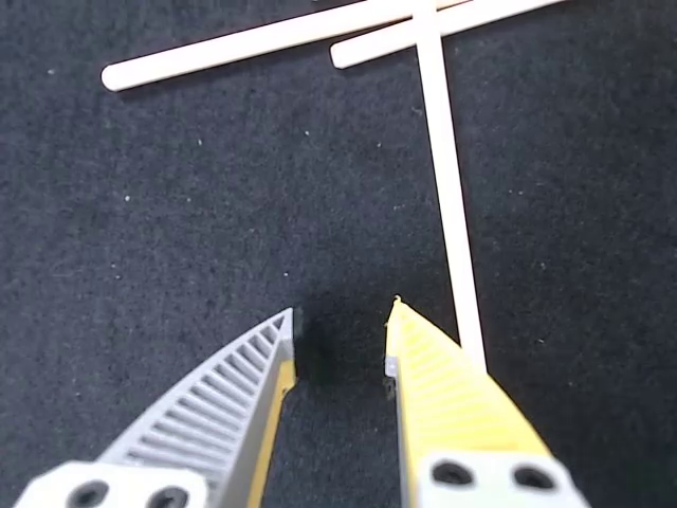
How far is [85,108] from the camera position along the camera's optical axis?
4.86 inches

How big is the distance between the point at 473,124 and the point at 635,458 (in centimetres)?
9.7

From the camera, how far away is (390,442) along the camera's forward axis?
0.127 m

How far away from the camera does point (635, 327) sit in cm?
12.3

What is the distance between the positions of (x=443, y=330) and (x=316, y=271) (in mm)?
36

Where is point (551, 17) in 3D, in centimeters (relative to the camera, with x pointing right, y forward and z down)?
(5.5, 11.7, -5.6)

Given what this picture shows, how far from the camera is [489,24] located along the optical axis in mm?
118

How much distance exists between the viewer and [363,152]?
122 millimetres

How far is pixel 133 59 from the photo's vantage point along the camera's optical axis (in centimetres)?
12.2

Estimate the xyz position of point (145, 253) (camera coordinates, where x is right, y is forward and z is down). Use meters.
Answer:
(-0.047, 0.126, 0.001)

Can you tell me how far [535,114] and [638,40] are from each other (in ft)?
0.099

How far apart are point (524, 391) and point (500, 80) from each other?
0.259 feet

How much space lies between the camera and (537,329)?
12.4 cm

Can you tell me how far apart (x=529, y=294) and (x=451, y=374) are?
0.043m

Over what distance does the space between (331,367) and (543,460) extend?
0.214 ft

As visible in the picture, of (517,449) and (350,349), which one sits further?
(350,349)

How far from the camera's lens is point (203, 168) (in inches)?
4.87

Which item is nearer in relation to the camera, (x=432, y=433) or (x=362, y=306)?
(x=432, y=433)

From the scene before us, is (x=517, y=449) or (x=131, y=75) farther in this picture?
(x=131, y=75)

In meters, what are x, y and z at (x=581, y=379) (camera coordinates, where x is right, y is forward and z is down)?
(0.065, 0.124, 0.034)

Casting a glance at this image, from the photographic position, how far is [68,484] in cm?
6.9
